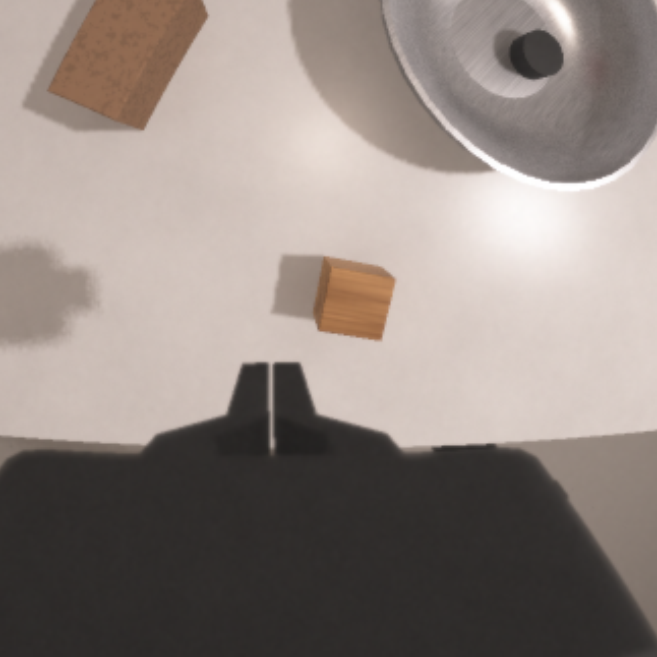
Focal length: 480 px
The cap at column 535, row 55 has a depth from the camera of 0.210 meters.
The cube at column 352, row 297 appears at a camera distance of 0.227 meters.
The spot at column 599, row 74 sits 0.221 meters from the camera.
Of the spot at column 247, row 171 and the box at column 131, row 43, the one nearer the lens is the box at column 131, row 43.
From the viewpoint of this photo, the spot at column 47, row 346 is 0.247 meters away.
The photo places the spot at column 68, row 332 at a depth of 0.247 meters.
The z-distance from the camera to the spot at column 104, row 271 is 0.239 meters.
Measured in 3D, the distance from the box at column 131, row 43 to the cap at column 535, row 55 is 0.199 meters.
